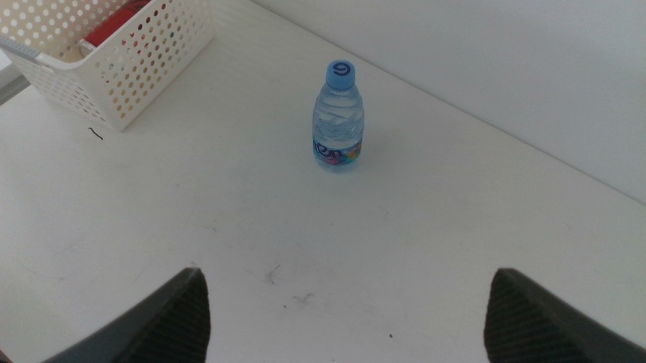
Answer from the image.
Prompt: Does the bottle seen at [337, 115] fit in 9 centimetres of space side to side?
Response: yes

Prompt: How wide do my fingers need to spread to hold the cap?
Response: approx. 3.1 centimetres

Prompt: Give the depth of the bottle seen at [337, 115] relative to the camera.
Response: approx. 53.6 centimetres

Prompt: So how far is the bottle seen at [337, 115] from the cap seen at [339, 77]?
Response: approx. 5.2 centimetres

